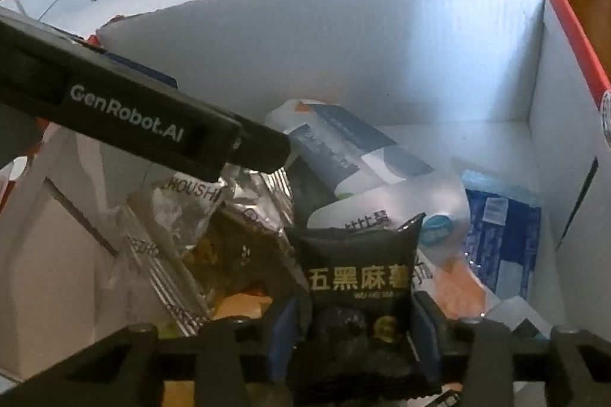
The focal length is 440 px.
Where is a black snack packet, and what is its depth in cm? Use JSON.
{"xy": [353, 351], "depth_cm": 12.8}
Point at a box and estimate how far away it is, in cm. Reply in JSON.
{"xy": [478, 70], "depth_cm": 25.0}
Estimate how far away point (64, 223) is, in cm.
21.0
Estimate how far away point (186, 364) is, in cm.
8.4
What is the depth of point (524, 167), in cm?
25.7
